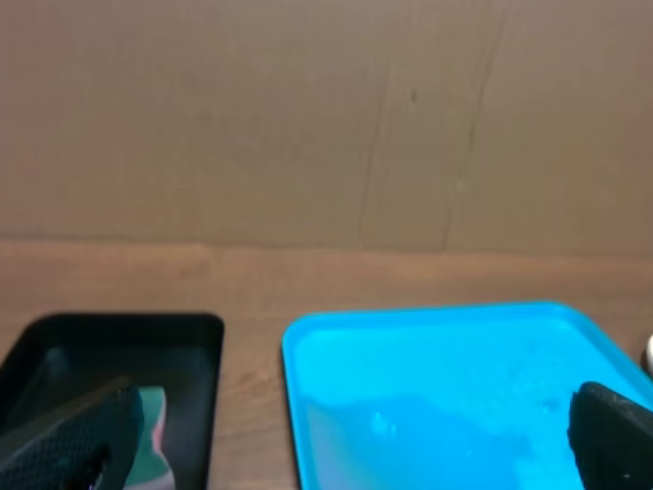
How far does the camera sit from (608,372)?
502 millimetres

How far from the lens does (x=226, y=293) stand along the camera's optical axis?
573 millimetres

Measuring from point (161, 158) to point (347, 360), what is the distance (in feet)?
1.175

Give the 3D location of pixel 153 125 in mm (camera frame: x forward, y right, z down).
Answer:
(576, -219, -151)

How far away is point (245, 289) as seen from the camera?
582 millimetres

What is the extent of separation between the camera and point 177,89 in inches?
21.87

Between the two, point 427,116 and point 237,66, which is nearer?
point 237,66

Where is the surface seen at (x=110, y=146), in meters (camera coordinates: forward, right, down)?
(0.584, -0.275, -0.126)

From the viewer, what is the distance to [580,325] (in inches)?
22.25

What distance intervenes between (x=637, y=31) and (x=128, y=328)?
0.741 metres

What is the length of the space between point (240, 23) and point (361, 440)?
18.71 inches

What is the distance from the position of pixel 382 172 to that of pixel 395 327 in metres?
0.230

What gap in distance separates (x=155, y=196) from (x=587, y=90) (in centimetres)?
62.8

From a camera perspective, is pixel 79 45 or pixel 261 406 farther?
pixel 79 45

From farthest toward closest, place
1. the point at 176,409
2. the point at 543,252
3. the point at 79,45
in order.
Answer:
1. the point at 543,252
2. the point at 79,45
3. the point at 176,409

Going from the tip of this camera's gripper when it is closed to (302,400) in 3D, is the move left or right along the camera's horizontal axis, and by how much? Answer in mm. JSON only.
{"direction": "left", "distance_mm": 28}

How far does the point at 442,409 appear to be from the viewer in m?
0.439

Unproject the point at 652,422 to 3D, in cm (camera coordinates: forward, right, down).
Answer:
(7.0, 5.5, 3.0)

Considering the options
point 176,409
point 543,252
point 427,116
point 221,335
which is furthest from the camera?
point 543,252

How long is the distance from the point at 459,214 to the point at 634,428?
2.110 feet

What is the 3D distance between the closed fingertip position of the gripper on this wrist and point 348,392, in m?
0.373

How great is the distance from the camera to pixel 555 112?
61.9 centimetres

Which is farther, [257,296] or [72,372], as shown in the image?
[257,296]

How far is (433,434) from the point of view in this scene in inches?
16.27

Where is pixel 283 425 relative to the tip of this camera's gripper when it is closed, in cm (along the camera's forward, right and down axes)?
(31.9, -4.5, 13.4)

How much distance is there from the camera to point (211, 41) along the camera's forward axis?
533 millimetres

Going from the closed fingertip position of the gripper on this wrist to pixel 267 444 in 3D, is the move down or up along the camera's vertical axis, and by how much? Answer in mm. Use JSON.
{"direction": "down", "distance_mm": 143}
